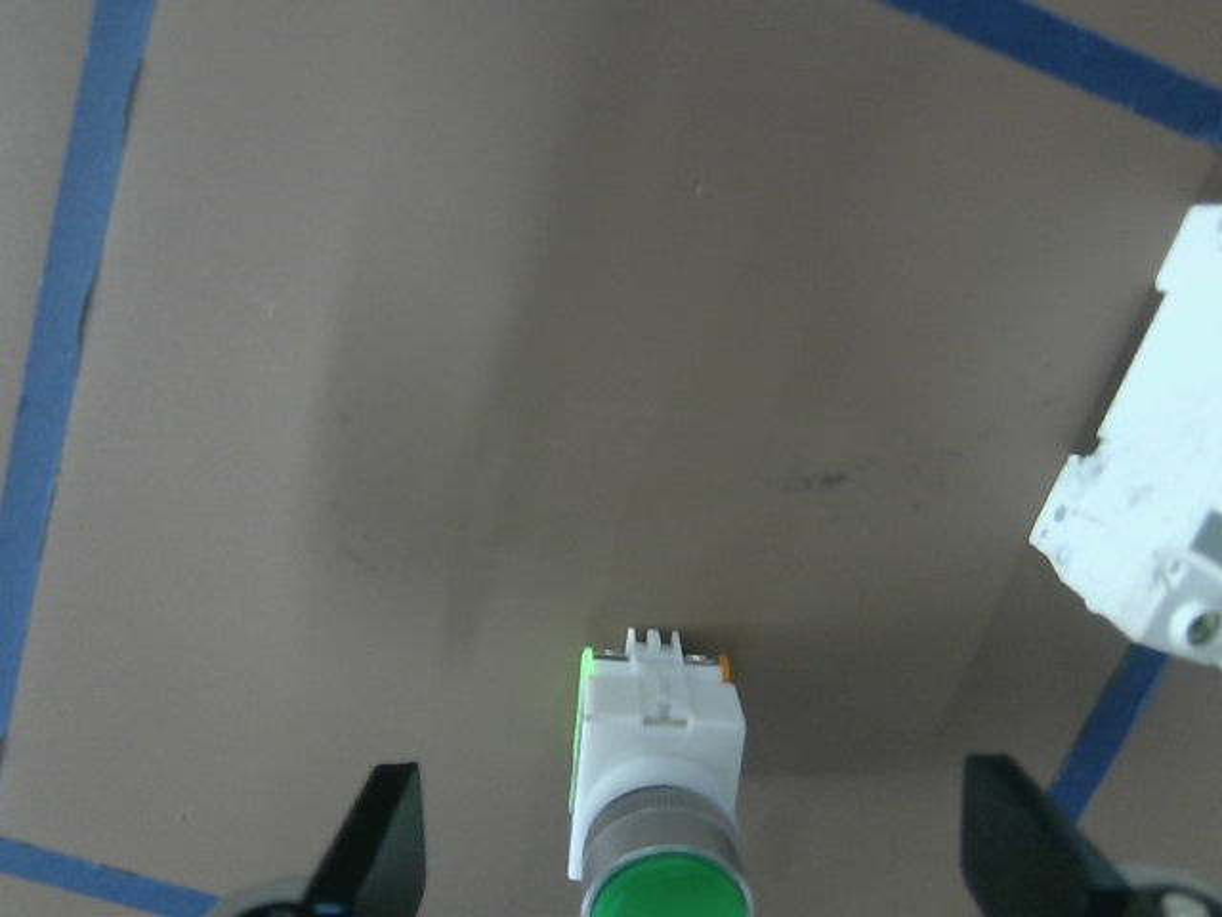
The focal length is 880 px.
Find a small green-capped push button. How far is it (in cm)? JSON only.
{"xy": [663, 883], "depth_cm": 13.7}
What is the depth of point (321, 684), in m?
0.20
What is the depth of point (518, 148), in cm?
16.5
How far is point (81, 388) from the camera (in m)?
0.18
